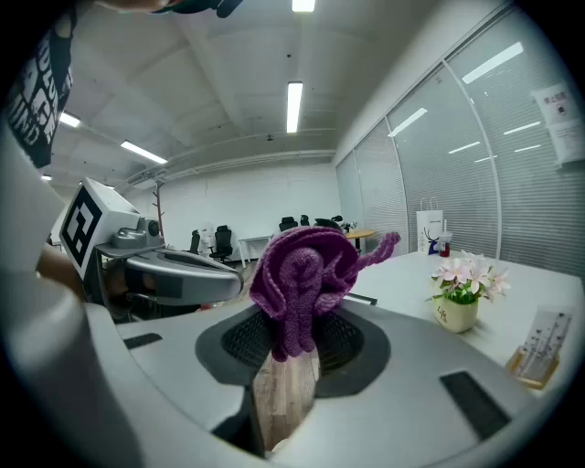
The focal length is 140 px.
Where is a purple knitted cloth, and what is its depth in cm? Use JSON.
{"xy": [309, 267], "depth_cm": 8.3}
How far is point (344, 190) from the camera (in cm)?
343.9
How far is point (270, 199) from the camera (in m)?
3.85
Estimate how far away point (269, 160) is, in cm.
347.4
